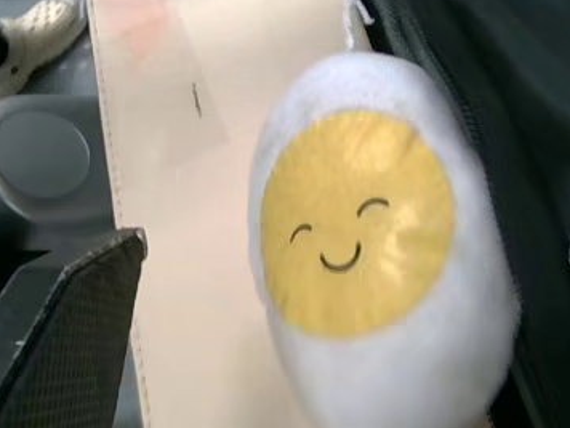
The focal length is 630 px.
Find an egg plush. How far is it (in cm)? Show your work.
Location: (388, 292)
Opposite edges: (282, 358), (518, 297)
Apparent span = √((518 − 282)² + (358 − 297)²) = 244 px
Actual span ≈ 4.2 cm
Distance = focal length × actual span / apparent span = 630 × 4.2 / 244 = 10.8 cm
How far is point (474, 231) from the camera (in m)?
0.10
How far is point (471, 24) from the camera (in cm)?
13.6
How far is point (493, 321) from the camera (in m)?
0.10
